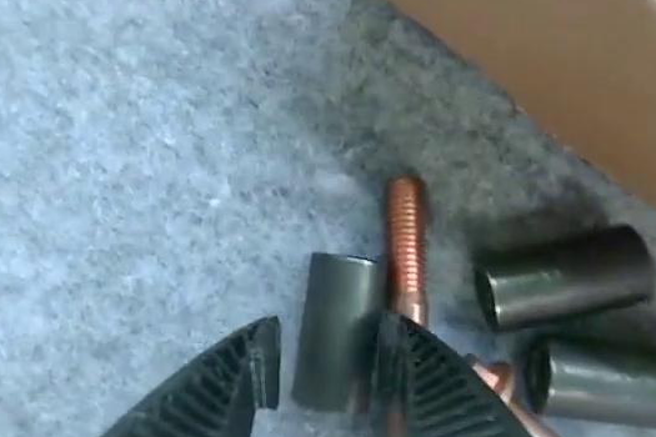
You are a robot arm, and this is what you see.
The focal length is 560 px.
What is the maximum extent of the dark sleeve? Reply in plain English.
Around 0.035 meters long.
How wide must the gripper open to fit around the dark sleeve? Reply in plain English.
Around 0.018 meters, I'd say.
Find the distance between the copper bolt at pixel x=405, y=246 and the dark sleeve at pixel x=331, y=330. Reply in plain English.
Around 0.026 meters.
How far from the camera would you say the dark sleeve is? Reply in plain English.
Around 0.128 meters.
